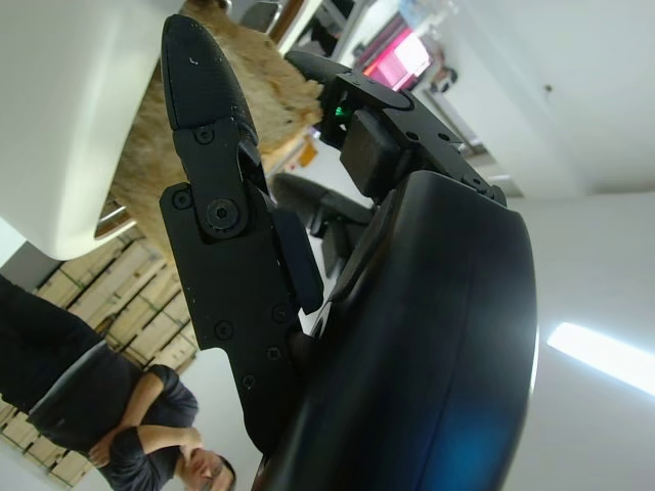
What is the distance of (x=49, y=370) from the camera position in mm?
1095

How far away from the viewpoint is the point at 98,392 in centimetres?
116.7

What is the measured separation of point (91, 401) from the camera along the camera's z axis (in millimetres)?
1144

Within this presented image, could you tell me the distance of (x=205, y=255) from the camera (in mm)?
76

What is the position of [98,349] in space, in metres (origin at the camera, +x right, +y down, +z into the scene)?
(-0.880, 0.442, 1.233)

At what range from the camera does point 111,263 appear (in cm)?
259.2

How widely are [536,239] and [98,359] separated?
3.048 metres

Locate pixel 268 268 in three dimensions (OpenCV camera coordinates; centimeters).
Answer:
(-1.2, 0.7, 7.7)

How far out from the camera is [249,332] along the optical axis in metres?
0.075

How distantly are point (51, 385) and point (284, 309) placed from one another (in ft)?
4.820

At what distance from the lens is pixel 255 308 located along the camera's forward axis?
7.5cm

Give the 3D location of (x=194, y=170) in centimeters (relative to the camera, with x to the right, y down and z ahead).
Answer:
(-3.0, -1.7, 7.7)

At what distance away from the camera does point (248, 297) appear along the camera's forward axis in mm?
76

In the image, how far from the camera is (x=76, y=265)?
2.477 metres
